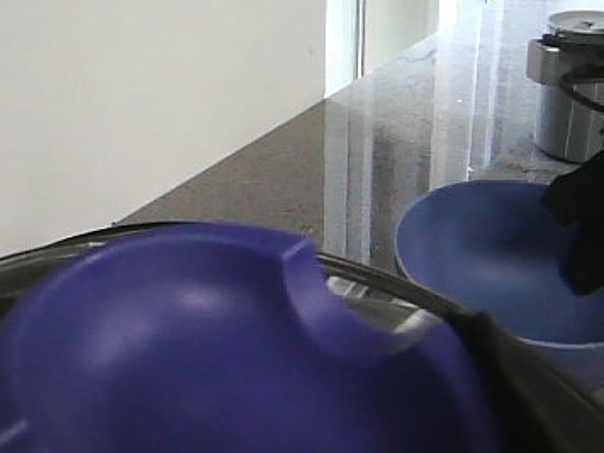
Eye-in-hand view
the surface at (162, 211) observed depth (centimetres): 70
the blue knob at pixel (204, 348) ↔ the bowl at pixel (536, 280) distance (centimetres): 47
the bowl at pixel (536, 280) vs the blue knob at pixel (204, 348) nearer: blue knob
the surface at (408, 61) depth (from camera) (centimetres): 104
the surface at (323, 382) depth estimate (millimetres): 96
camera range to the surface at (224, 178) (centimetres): 75
